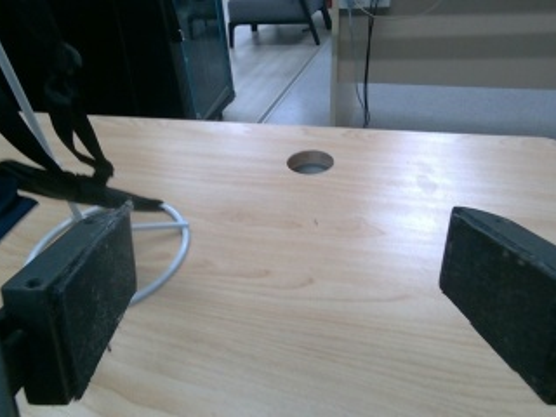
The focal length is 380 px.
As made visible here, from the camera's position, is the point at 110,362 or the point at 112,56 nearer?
the point at 110,362

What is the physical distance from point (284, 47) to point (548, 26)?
7.266 feet

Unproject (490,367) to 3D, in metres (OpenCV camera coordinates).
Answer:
(0.120, 0.090, 0.218)

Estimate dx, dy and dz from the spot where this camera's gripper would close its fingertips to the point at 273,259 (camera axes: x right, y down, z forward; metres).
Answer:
(-0.006, 0.031, 0.182)

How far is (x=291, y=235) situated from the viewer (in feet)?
1.034

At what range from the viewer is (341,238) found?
308 mm

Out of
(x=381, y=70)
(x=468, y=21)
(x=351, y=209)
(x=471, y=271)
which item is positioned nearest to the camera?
(x=471, y=271)

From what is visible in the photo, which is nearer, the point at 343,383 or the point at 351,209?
the point at 343,383

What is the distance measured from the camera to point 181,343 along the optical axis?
0.239 meters

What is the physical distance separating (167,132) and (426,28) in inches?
45.30

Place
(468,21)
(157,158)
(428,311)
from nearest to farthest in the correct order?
(428,311) → (157,158) → (468,21)

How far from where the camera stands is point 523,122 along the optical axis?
1.813 m

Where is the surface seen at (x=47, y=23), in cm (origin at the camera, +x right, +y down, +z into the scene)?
(-11.3, -9.1, 17.7)

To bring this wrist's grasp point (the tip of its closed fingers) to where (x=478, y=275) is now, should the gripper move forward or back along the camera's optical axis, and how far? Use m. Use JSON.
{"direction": "back", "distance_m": 0.026}

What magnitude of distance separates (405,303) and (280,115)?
74.40 inches

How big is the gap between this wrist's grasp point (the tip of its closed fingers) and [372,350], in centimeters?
15.0

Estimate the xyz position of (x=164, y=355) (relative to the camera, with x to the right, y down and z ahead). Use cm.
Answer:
(-7.2, 9.3, 23.3)

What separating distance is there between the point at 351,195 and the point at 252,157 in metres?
0.128

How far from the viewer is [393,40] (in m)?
1.344

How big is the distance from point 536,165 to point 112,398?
407 mm

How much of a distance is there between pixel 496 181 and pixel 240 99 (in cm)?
207.9

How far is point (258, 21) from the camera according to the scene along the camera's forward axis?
119.01 inches

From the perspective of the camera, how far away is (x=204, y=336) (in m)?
0.243

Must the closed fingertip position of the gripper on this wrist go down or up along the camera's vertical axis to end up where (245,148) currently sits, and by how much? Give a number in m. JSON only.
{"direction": "up", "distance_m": 0.078}

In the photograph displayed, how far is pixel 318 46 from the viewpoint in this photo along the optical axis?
120.90 inches

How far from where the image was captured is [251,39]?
11.267 ft
